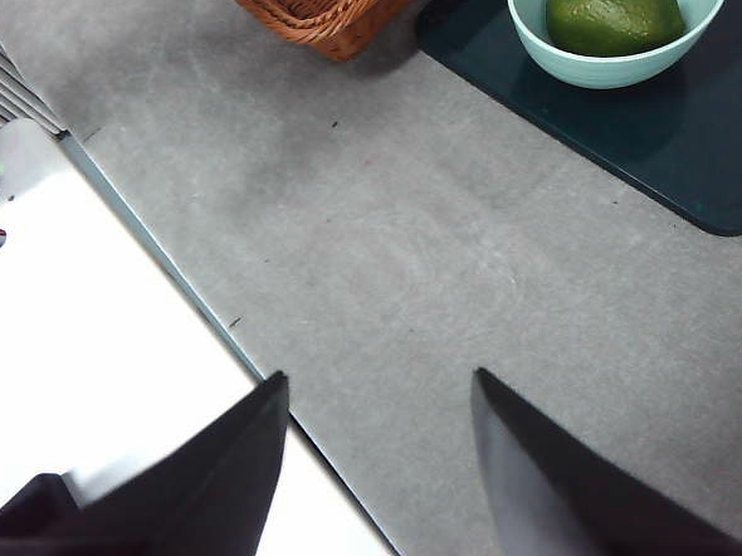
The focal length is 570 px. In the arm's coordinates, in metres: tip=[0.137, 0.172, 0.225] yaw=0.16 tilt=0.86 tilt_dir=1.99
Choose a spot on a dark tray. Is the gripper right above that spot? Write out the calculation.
Dark tray: pixel (684, 135)
Spot straight below the gripper: (486, 473)
Error right in the picture ~ 0.131 m
Error up in the picture ~ 0.185 m
Picture right, in the arm's axes = (cos(yaw), sin(yaw)) = (cos(0.16), sin(0.16)) = (0.987, 0.159)
Picture up, in the arm's axes = (-sin(yaw), cos(yaw)) = (-0.159, 0.987)
Move = error right * picture right + error up * picture up = 0.131 * (0.987, 0.159) + 0.185 * (-0.159, 0.987) = (0.100, 0.203) m
Target = tip + move = (0.137, 0.172) + (0.100, 0.203) = (0.237, 0.375) m
Distance to move = sqrt(0.100**2 + 0.203**2) = 0.226 m
Lined up (within 0.02 m)? 0.226 >= 0.02, so no
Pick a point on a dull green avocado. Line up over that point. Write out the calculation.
Dull green avocado: pixel (606, 11)
Spot straight below the gripper: (486, 473)
Error right in the picture ~ 0.093 m
Error up in the picture ~ 0.240 m
Picture right, in the arm's axes = (cos(yaw), sin(yaw)) = (cos(0.16), sin(0.16)) = (0.987, 0.159)
Picture up, in the arm's axes = (-sin(yaw), cos(yaw)) = (-0.159, 0.987)
Move = error right * picture right + error up * picture up = 0.093 * (0.987, 0.159) + 0.240 * (-0.159, 0.987) = (0.054, 0.252) m
Target = tip + move = (0.137, 0.172) + (0.054, 0.252) = (0.191, 0.424) m
Distance to move = sqrt(0.054**2 + 0.252**2) = 0.258 m
Lined up before moving (within 0.02 m)? 0.258 >= 0.02, so no
